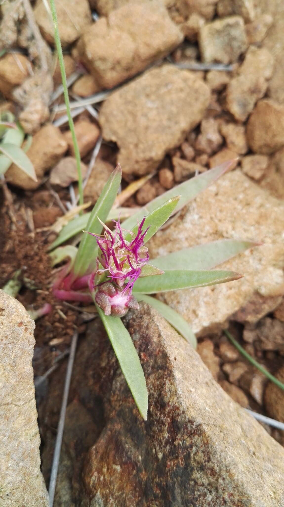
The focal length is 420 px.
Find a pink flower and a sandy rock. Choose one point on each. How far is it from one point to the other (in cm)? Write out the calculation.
Pink flower: pixel (122, 254), depth ~ 13.5 cm
Sandy rock: pixel (152, 116), depth ~ 21.3 cm
Gap across the image ~ 7.1 cm
Depth gap = 21.3 - 13.5 = 7.8 cm
Straight-line distance = sqrt(gap across the image**2 + depth gap**2) = sqrt(7.1**2 + 7.8**2) = 10.5 cm
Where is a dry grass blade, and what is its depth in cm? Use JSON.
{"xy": [131, 189], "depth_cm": 21.8}
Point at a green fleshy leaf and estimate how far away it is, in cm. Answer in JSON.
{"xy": [127, 359], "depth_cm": 13.6}
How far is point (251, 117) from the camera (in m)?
0.224
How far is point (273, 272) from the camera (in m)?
0.186
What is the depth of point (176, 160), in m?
0.223
